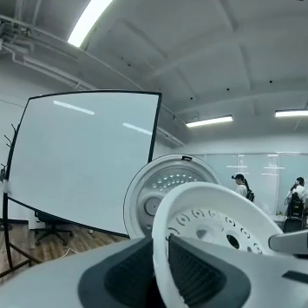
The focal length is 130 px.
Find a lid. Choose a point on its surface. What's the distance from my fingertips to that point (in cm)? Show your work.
Where the fingertips would meet: pixel (166, 233), depth: about 11.0 cm
Lid: pixel (160, 188), depth: about 30.5 cm
Ahead = object depth - fingertip depth = 30.5 - 11.0 = 19.5 cm
Right of the fingertips: about -0.1 cm
Down from the fingertips: about -1.7 cm
Total distance = sqrt(ahead^2 + right^2 + down^2) = sqrt(19.5^2 + (-0.1)^2 + (-1.7)^2) = 19.6 cm
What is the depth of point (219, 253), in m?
0.073
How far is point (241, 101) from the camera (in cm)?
274.7
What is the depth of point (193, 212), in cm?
15.4
